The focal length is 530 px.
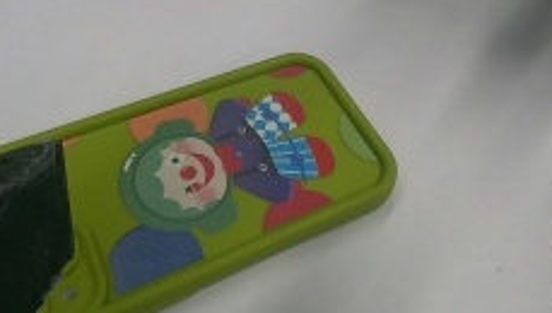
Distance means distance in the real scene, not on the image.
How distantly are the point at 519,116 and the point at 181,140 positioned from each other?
14.9 cm

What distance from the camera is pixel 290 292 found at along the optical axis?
18.0 cm

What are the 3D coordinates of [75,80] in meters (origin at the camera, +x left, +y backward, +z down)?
(0.085, -0.219, -0.032)

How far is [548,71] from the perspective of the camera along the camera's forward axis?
0.827 feet

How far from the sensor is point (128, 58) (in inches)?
9.00

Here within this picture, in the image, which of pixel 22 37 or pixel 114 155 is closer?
pixel 114 155

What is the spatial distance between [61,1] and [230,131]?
115 millimetres

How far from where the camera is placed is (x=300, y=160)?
0.648 feet

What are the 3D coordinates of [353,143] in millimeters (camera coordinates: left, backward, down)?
(-30, -204, -5)

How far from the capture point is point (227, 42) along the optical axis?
240 millimetres

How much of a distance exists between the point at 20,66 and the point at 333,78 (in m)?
0.134

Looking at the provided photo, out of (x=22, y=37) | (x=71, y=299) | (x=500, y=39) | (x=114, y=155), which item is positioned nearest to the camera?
(x=71, y=299)

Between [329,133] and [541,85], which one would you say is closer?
[329,133]

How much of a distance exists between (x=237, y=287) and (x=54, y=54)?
0.131 m

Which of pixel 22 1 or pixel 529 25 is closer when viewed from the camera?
pixel 22 1

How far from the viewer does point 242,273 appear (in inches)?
7.18

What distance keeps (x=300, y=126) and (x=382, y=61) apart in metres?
0.064

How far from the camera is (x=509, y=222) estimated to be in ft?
0.671

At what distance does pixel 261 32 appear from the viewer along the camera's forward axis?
245mm

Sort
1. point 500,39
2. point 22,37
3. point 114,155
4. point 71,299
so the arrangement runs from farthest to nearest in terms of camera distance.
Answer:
point 500,39 → point 22,37 → point 114,155 → point 71,299

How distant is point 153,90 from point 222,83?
0.104 feet

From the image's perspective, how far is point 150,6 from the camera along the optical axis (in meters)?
0.248

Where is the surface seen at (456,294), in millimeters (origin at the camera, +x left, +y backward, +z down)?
(-63, -187, 48)
